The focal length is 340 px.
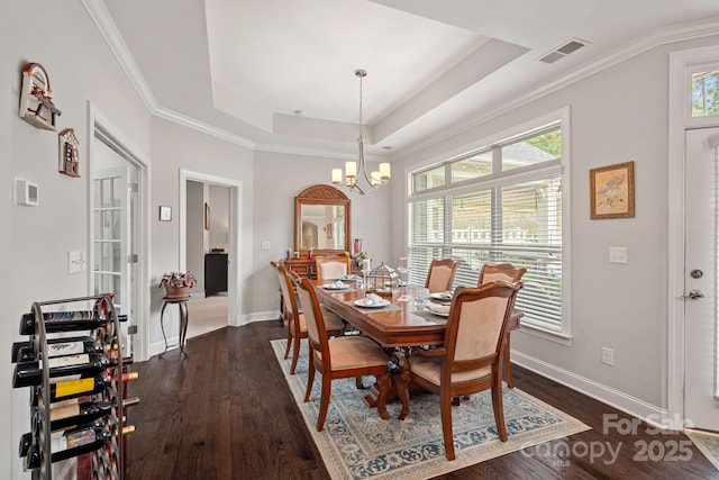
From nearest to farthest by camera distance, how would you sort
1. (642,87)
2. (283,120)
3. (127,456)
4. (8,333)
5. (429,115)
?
1. (8,333)
2. (127,456)
3. (642,87)
4. (429,115)
5. (283,120)

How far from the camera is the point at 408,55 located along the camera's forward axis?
11.1 ft

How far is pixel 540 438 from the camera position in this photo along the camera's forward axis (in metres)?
2.16

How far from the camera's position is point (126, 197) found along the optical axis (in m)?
3.30

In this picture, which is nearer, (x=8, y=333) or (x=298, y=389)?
(x=8, y=333)

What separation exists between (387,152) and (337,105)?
144 cm

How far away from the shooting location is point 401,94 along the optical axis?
4250 millimetres

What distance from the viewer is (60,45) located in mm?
1736

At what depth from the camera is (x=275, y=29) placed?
2.92m

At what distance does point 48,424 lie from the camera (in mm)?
990

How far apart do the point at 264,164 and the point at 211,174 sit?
0.99m

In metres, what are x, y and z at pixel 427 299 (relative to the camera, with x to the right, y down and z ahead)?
(0.56, 0.49, 2.81)

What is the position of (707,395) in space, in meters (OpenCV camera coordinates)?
(2.27, 1.01, 2.23)

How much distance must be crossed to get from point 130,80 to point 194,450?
9.82 feet

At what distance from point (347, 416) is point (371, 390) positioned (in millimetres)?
306

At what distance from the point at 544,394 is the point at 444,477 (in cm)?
145

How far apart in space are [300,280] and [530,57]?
2.54 m

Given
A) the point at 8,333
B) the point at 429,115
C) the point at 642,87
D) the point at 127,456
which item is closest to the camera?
the point at 8,333

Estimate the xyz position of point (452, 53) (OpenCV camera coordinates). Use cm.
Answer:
(90, -182, 332)

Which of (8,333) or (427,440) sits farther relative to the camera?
(427,440)

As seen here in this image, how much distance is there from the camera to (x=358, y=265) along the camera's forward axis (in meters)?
5.17

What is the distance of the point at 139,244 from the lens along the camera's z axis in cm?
356
